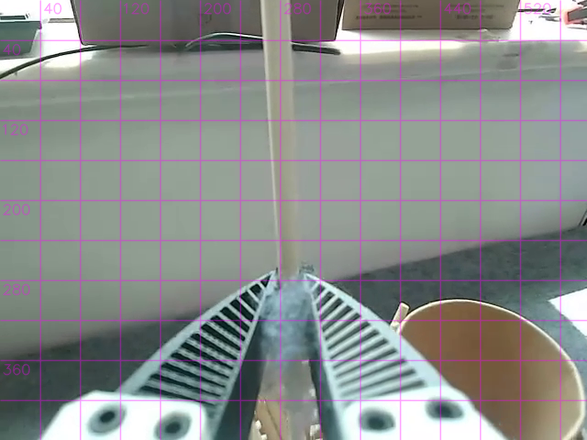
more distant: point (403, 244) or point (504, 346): point (403, 244)
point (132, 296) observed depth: 42 cm
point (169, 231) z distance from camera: 39 cm
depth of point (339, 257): 49 cm
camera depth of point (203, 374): 9 cm
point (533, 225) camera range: 58 cm
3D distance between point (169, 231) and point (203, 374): 32 cm
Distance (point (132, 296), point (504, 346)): 34 cm
